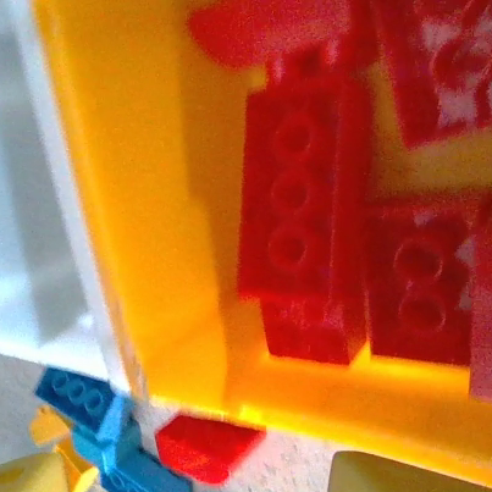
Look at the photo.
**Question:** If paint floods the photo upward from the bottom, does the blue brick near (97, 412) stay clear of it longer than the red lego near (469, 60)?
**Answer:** No.

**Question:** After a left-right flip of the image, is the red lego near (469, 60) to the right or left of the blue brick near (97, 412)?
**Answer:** Left.

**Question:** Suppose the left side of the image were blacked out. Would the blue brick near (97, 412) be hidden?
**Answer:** Yes.

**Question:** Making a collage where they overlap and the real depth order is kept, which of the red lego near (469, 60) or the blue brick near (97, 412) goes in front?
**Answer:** The red lego.

